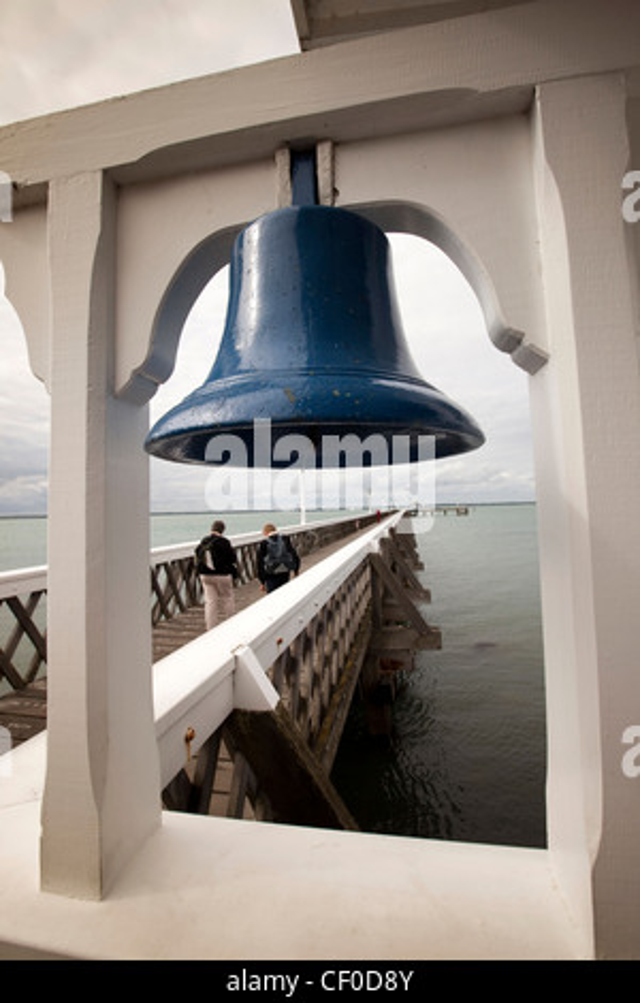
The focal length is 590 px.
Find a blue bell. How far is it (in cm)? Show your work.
Location: (312, 346)
Opposite edges: (146, 444), (393, 304)
Size in the image = sqrt((393 - 146)^2 + (444 - 304)^2) = 284 px
Actual size ≈ 32.2 cm
Depth = focal length * actual size / size in the image = 590 * 32.2 / 284 = 66.9 cm
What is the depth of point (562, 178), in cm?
69.9
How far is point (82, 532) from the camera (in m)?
0.799
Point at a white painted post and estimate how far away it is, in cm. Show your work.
Location: (92, 568)
Opposite edges: (86, 178), (99, 895)
Size in the image = sqrt((99 - 86)^2 + (895 - 178)^2) = 717 px
Actual size ≈ 97.7 cm
Depth = focal length * actual size / size in the image = 590 * 97.7 / 717 = 80.4 cm
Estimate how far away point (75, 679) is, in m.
0.791
